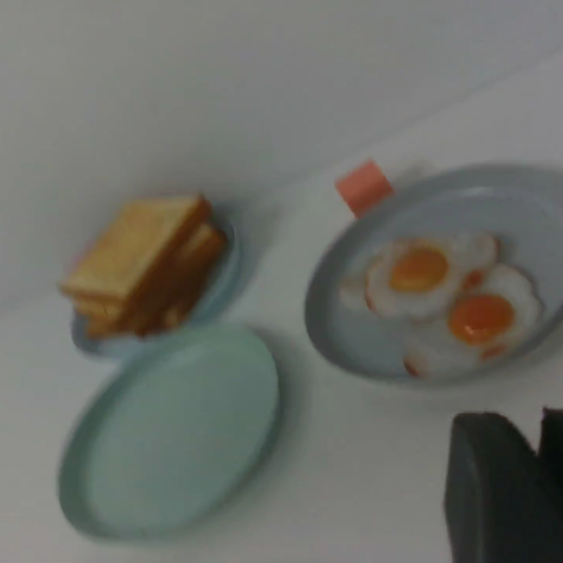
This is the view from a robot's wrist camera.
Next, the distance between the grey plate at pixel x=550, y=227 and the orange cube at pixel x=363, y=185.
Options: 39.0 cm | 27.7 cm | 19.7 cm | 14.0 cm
14.0 cm

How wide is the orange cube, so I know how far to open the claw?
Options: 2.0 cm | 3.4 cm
3.4 cm

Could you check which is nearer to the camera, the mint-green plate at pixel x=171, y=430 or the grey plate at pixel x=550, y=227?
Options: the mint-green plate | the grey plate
the grey plate

